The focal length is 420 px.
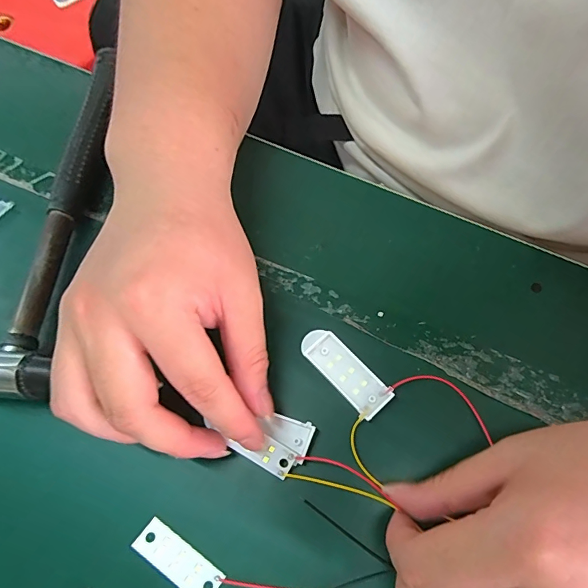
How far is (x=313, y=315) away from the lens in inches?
9.55

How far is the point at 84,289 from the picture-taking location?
18.3 centimetres

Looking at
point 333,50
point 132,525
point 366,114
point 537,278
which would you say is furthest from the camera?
point 333,50

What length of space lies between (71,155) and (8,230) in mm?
62

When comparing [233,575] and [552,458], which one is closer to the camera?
[552,458]

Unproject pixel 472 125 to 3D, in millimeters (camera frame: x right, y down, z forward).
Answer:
(107, -98, 249)

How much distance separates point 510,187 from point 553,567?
0.208 m

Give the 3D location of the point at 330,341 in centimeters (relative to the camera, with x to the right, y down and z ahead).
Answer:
(2.1, 2.7, 22.9)

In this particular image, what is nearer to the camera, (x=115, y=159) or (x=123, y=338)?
(x=123, y=338)

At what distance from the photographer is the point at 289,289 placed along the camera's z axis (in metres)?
0.252

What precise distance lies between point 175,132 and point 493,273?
0.601 feet

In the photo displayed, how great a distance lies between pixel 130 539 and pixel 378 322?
0.167 metres

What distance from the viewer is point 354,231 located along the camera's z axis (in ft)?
0.870

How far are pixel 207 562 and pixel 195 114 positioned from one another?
0.708ft

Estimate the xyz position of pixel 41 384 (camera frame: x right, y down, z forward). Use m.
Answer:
(-0.123, 0.047, 0.226)

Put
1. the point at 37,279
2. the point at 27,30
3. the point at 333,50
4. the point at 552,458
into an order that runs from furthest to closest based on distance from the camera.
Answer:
the point at 27,30
the point at 333,50
the point at 37,279
the point at 552,458

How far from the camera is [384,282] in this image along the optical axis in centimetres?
24.5

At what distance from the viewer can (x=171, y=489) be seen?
211mm

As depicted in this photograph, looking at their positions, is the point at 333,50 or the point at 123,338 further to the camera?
the point at 333,50

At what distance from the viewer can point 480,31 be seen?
9.12 inches

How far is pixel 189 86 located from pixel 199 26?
0.043m

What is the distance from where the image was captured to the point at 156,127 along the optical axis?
0.223 meters

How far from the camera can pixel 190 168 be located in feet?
0.711
